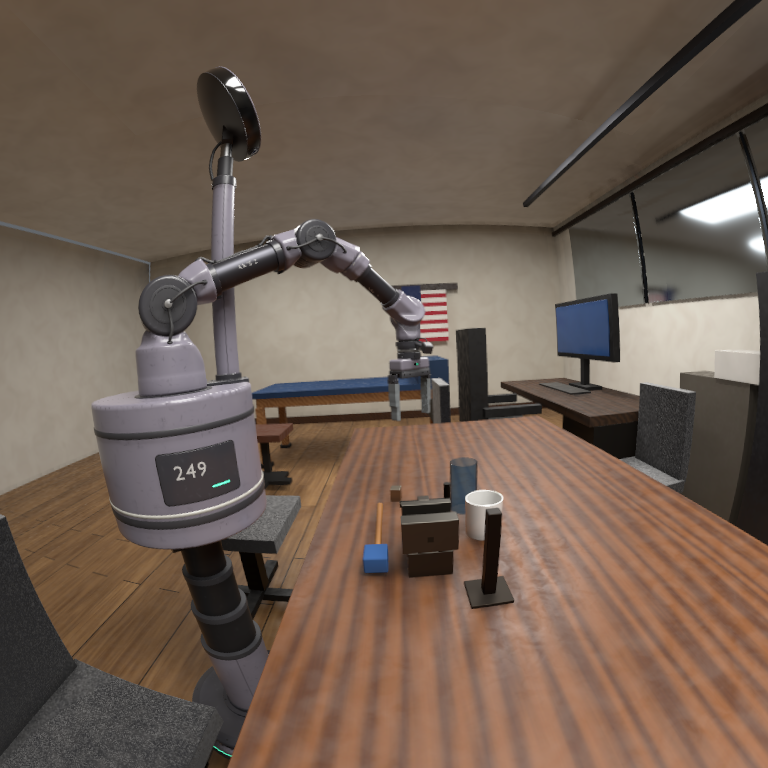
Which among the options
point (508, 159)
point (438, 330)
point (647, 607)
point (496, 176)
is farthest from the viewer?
point (438, 330)

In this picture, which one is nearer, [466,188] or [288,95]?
[288,95]

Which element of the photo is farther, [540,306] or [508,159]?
[540,306]

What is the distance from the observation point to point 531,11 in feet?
3.729

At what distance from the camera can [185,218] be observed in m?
3.949

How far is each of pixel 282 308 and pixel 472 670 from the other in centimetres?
572.0

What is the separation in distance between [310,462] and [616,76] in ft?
14.557

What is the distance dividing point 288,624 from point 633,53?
3129 millimetres

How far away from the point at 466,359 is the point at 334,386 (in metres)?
1.704

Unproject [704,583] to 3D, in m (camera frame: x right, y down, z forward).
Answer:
(0.611, 0.381, 0.436)

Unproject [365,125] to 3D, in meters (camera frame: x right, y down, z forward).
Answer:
(-0.152, -2.123, 2.503)

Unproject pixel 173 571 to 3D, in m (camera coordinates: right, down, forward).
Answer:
(-1.247, 1.111, 1.735)

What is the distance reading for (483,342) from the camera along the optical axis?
7.537ft

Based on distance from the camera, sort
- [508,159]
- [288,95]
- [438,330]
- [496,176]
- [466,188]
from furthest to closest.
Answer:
[438,330], [466,188], [496,176], [508,159], [288,95]

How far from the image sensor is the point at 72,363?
378.5 cm

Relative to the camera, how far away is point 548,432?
162.4cm

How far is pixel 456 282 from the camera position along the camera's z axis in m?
5.529

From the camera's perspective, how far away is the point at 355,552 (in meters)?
0.775

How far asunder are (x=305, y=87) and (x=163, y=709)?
308.0 centimetres

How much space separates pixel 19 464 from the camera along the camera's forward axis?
2.697 metres

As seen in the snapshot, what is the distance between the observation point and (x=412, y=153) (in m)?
3.049

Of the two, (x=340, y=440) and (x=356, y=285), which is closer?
(x=340, y=440)

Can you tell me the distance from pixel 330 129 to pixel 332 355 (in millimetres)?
3598
